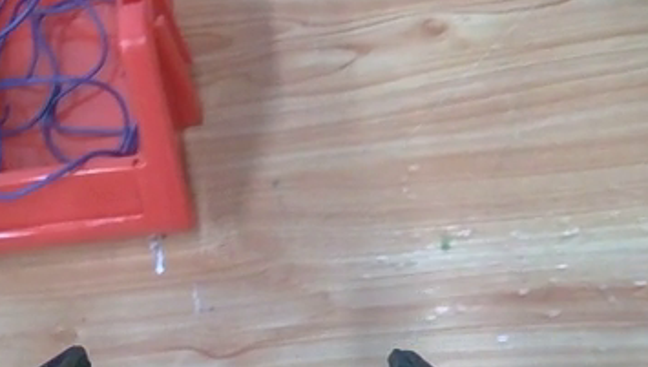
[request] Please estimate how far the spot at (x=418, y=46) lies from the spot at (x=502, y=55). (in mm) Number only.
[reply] 32
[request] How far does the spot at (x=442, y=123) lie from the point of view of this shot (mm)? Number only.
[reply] 300
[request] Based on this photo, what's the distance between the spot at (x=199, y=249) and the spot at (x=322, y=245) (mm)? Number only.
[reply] 46
